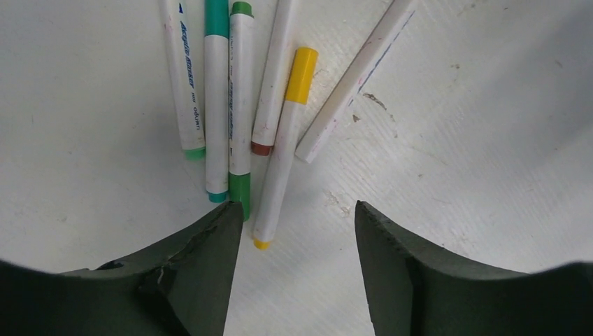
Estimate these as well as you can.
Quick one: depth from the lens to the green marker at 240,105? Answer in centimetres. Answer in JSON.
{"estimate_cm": 17}
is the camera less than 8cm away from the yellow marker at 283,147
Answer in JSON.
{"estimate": false}
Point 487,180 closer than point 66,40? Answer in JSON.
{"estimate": false}
